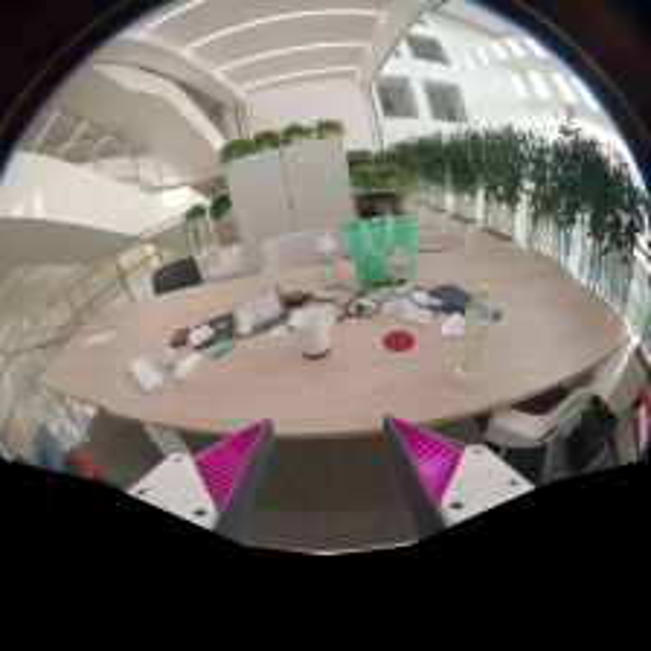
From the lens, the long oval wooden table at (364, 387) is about 564mm away.
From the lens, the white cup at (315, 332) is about 643mm away.
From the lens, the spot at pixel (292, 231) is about 3141mm away.
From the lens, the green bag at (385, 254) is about 925mm away.
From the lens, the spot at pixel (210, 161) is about 5321mm away.
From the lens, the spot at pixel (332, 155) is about 2674mm away.
